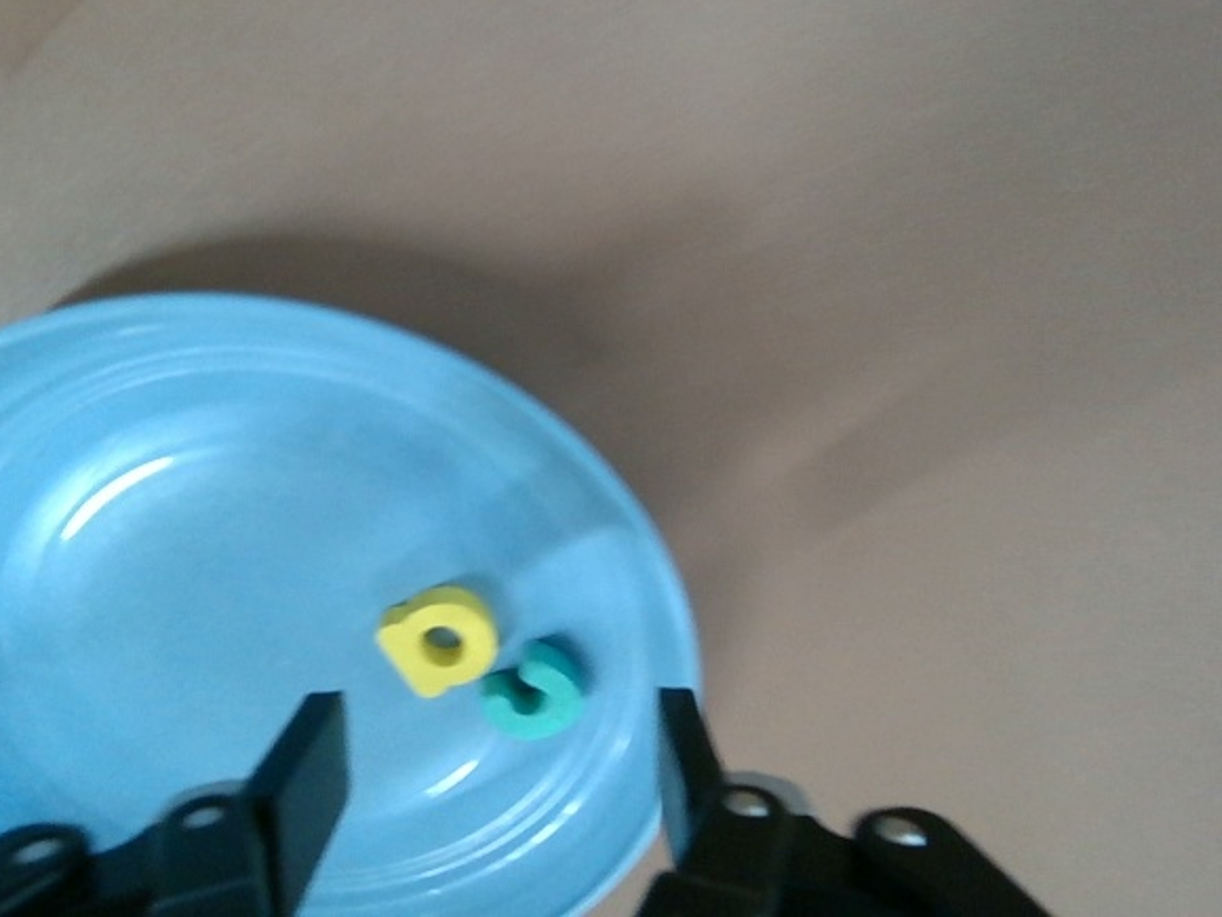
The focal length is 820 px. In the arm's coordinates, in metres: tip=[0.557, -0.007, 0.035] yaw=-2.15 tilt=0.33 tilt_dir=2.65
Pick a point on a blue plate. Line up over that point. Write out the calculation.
Blue plate: at (156, 506)
Where the gripper would land: (506, 616)
Offset right in the image ≈ -0.078 m
Offset up in the image ≈ 0.033 m
Image right, in the arm's axes = (cos(yaw), sin(yaw)) = (cos(-2.15), sin(-2.15)) = (-0.547, -0.837)
Image up, in the arm's axes = (-sin(yaw), cos(yaw)) = (0.837, -0.547)
Move = offset right · image right + offset up · image up = -0.078 · (-0.547, -0.837) + 0.033 · (0.837, -0.547) = (0.070, 0.047) m
Target = tip + move = (0.557, -0.007) + (0.070, 0.047) = (0.627, 0.040) m
Length of the move = √(0.070² + 0.047²) = 0.084 m
Lined up before moving (within 0.02 m)? 0.084 ≥ 0.02, so no
